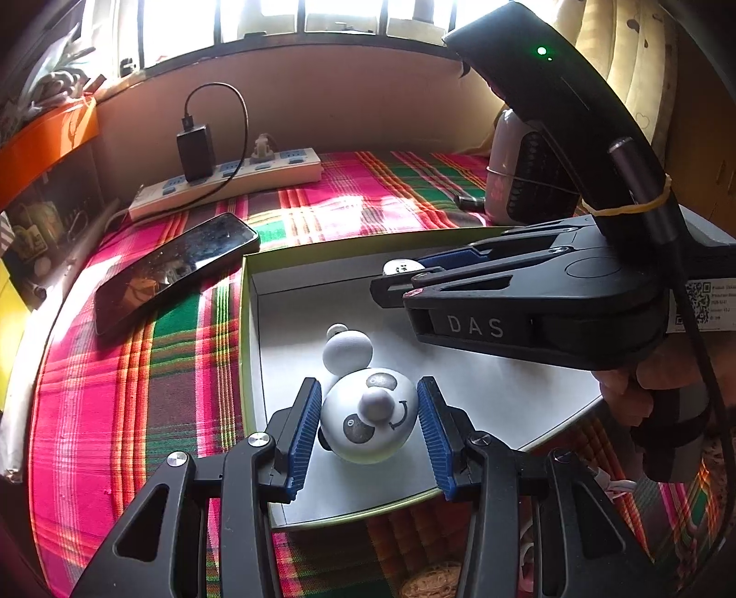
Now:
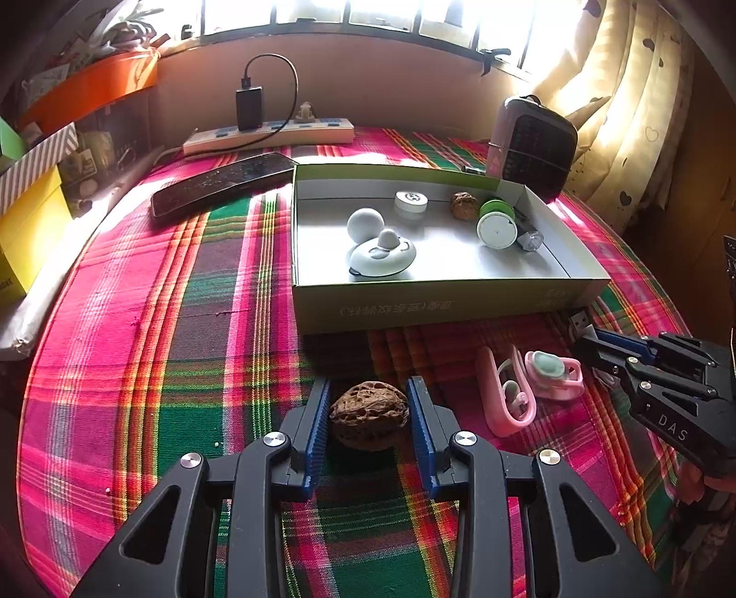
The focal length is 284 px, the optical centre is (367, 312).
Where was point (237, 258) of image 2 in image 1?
[192, 406]
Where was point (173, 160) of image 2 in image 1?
[122, 226]
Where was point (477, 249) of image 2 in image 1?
hidden
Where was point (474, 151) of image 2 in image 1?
[464, 168]
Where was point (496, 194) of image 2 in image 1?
hidden
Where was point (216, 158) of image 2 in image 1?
[165, 222]
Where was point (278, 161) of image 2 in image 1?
[228, 230]
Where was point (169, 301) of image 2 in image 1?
[132, 468]
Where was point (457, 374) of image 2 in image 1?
hidden
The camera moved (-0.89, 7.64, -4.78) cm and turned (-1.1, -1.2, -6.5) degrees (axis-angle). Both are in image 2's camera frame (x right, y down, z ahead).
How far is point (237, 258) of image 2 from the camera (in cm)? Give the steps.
Match in image 1: (192, 406)
Lens distortion: too large to triangulate
Depth ≈ 18.0 cm
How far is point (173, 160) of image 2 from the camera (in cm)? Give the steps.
Match in image 1: (122, 226)
Lens distortion: too large to triangulate
Depth ≈ 30.7 cm
